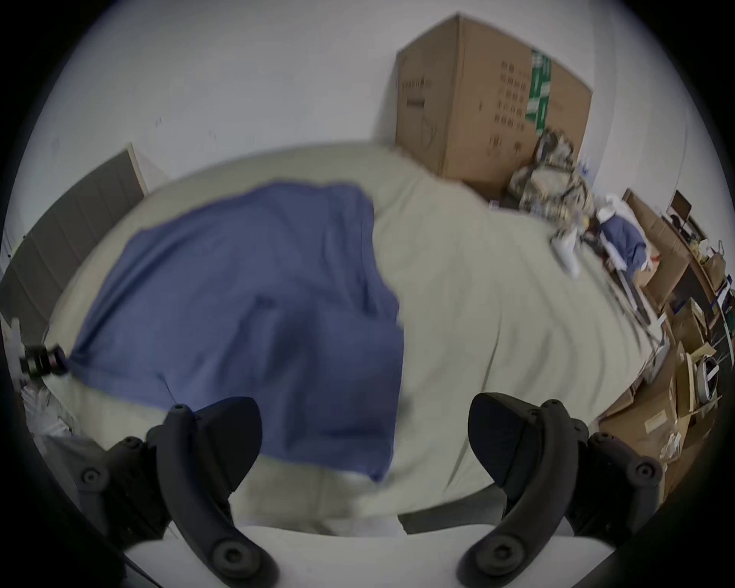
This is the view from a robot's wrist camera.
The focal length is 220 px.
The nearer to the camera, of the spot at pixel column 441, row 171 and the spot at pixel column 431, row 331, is the spot at pixel column 431, row 331.
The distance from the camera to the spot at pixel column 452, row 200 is 42.6 centimetres.
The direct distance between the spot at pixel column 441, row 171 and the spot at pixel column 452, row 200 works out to 16.1 centimetres.
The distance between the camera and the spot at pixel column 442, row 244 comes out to 31.4 centimetres.
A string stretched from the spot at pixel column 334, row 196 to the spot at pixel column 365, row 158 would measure 39.3 centimetres.
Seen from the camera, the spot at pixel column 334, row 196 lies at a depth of 36.8 centimetres.
